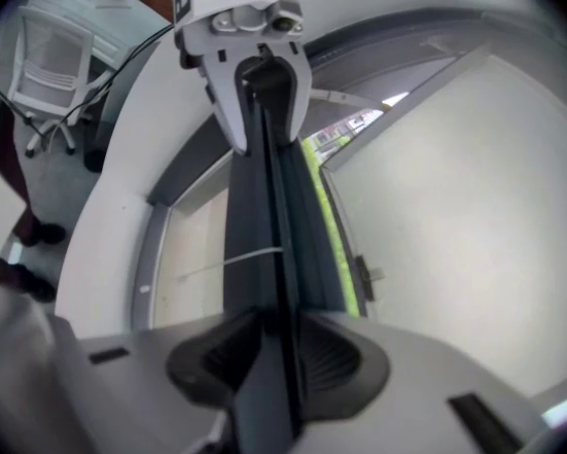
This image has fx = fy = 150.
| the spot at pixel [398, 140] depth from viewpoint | 360 millimeters |
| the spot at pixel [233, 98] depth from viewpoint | 108 millimeters |
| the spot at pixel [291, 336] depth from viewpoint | 100 millimeters |
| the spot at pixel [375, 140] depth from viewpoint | 424 millimeters |
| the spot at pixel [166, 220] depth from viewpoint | 641 millimeters |
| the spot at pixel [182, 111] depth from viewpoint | 350 millimeters |
